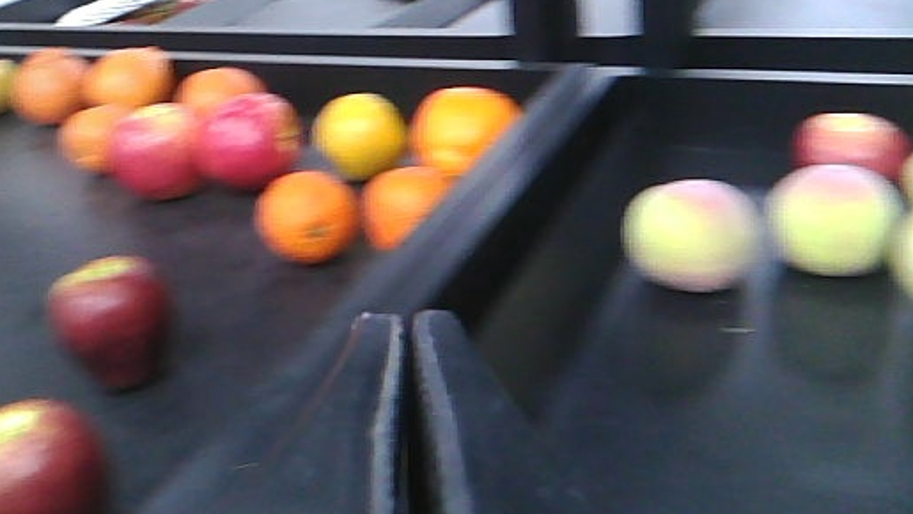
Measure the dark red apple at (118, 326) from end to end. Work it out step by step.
Actual size ~ 8.7 cm
Opposite edges: (87, 264), (146, 381)
Apparent size = sqrt((146 - 87)**2 + (381 - 264)**2) = 131 px
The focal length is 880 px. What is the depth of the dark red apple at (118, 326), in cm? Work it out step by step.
Depth = focal length * actual size / apparent size = 880 * 8.7 / 131 = 58.4 cm
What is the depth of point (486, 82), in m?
0.912
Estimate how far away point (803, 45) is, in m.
0.842
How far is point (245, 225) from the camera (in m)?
0.798
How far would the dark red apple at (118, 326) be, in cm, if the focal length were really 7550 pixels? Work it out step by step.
Depth = focal length * actual size / apparent size = 7550 * 8.7 / 131 = 501.4 cm
